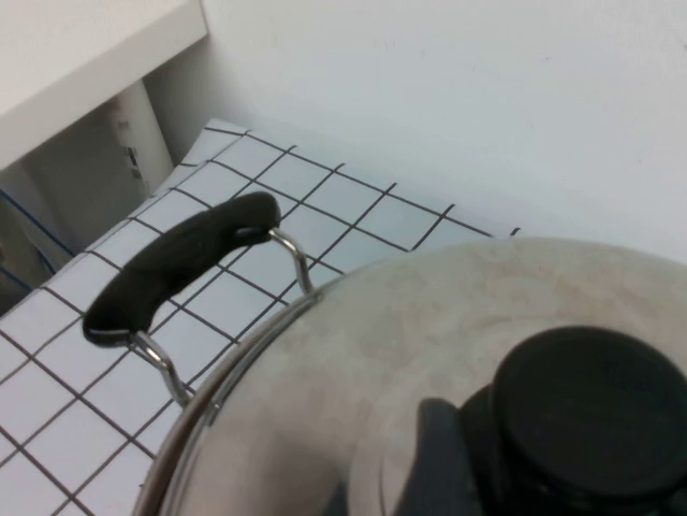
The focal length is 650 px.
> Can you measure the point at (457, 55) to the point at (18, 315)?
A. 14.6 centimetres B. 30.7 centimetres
B.
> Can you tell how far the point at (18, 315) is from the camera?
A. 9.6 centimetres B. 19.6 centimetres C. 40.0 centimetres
C.
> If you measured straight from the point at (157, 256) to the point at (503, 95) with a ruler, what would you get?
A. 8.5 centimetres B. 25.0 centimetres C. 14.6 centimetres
B.
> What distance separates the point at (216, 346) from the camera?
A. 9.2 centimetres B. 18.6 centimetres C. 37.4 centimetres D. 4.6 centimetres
C.
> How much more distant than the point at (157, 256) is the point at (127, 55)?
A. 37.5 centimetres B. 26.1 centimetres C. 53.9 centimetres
B.
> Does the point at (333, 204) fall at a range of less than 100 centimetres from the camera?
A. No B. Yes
B.
